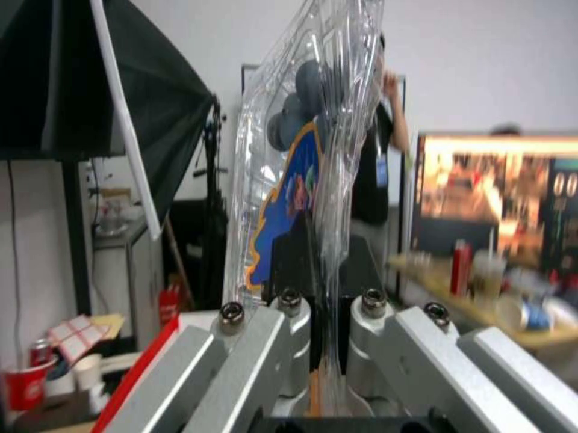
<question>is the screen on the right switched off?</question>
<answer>No, it's on and showing a picture.</answer>
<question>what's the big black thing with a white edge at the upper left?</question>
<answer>a photography softbox light</answer>
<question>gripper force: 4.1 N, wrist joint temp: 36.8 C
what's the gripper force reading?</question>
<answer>The gripper force reads 4.1 N.</answer>
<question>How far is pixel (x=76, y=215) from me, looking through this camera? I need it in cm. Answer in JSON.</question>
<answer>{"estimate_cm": 111}</answer>
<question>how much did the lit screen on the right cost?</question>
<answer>can't tell from the photo</answer>
